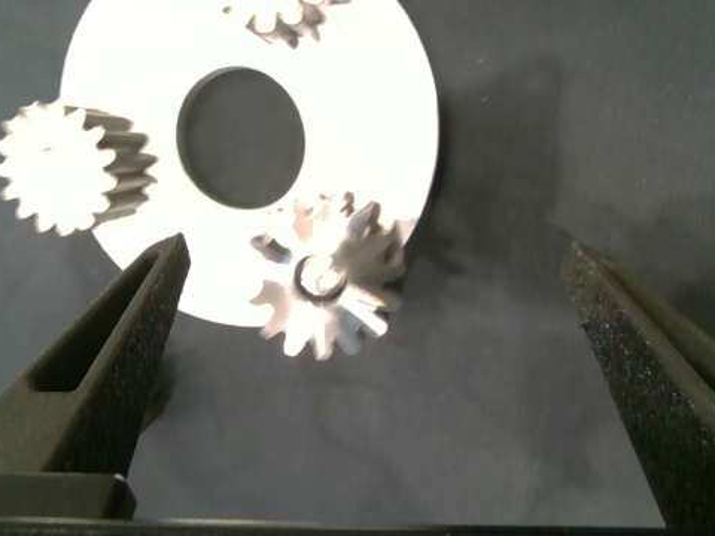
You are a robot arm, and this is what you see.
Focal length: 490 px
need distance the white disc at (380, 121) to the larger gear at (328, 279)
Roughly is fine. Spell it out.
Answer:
Six centimetres.
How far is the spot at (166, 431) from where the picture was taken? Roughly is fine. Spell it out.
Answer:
Twenty-one centimetres.
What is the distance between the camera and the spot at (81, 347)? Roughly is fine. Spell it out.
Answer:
Nine centimetres.
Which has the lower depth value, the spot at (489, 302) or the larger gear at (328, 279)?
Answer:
The larger gear at (328, 279).
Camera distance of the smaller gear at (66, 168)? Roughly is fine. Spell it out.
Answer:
Fifteen centimetres.
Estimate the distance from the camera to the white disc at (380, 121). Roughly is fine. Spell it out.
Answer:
Sixteen centimetres.
